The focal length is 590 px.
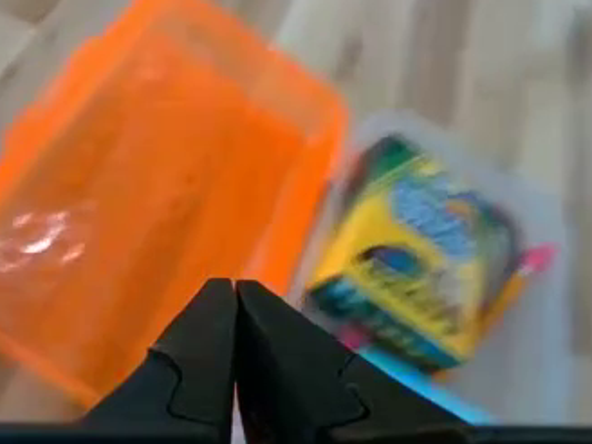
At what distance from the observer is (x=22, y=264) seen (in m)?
0.255

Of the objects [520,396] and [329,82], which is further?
[329,82]

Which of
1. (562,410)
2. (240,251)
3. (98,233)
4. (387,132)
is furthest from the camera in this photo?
(387,132)

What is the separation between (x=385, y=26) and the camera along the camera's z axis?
1.438 feet

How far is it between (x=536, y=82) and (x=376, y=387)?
1.482ft

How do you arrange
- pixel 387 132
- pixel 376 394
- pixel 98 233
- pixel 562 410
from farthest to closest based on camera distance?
pixel 387 132 → pixel 562 410 → pixel 98 233 → pixel 376 394

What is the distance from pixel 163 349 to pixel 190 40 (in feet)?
1.045

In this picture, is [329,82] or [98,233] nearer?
[98,233]

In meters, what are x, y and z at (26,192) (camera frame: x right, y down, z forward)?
(-0.133, -0.015, 0.271)

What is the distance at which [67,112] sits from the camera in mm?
301

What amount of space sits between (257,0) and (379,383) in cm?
37.3

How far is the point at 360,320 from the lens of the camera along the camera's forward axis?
0.937 feet

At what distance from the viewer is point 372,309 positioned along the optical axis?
275 mm

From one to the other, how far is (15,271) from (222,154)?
0.132 meters

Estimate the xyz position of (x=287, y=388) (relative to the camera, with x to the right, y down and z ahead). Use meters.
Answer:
(-0.001, 0.020, 0.071)

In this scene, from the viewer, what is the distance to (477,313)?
0.304 meters

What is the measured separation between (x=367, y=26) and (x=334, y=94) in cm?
7.9

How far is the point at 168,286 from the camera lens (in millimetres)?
282

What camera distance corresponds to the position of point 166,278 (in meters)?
0.283

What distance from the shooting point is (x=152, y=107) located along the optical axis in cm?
32.5

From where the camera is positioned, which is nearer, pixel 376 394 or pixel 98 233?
pixel 376 394

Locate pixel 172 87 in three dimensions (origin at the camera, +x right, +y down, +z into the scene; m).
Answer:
(-0.073, -0.080, 0.337)

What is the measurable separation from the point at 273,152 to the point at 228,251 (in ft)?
0.238
